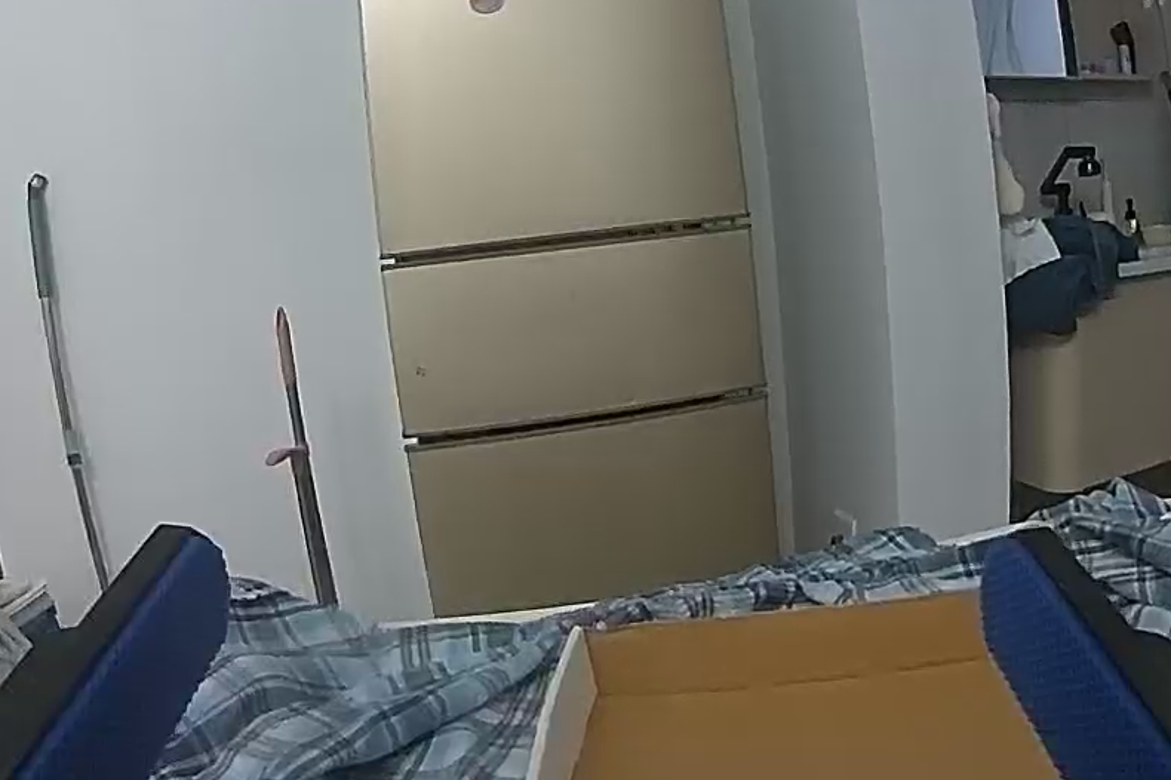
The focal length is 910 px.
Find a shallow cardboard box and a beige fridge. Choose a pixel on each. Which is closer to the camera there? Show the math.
Shallow cardboard box: pixel (799, 758), depth ≈ 34.5 cm
Beige fridge: pixel (552, 122), depth ≈ 124.3 cm
Comparison: 34.5 < 124.3
Closer to the camera: shallow cardboard box
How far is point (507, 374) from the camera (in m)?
1.237
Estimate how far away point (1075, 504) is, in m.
0.586
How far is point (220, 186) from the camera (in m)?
1.623
